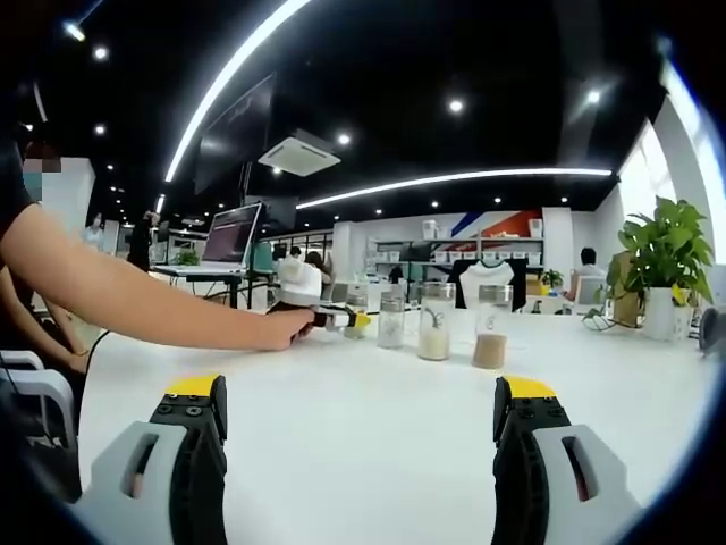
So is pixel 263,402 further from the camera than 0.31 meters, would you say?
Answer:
Nope.
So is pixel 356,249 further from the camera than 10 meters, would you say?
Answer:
Nope.
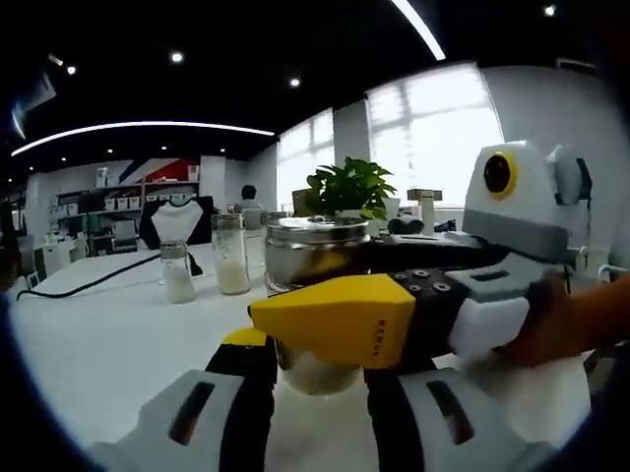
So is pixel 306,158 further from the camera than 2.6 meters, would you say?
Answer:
Yep.
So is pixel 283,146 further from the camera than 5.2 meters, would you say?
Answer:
Nope.
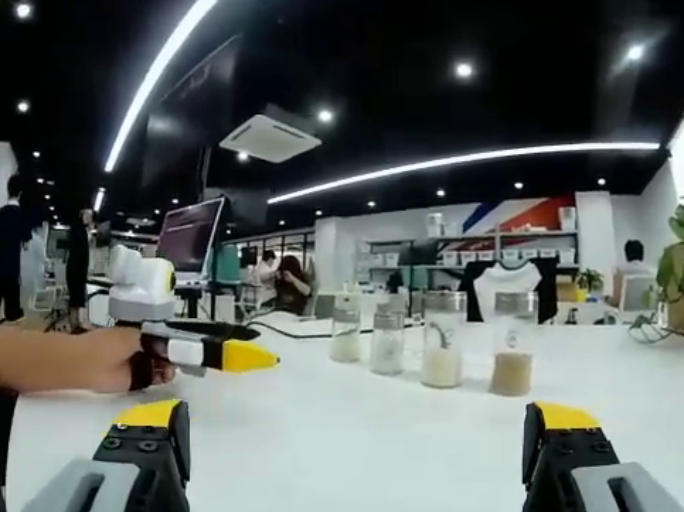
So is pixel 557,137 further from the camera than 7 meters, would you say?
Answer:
Nope.
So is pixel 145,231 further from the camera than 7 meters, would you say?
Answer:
Nope.
